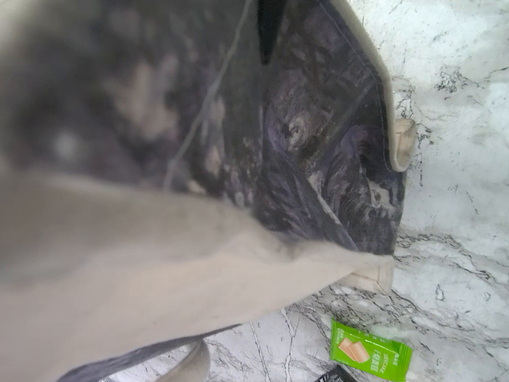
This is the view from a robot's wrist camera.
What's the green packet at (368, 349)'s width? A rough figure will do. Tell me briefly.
Somewhere near 42 mm.
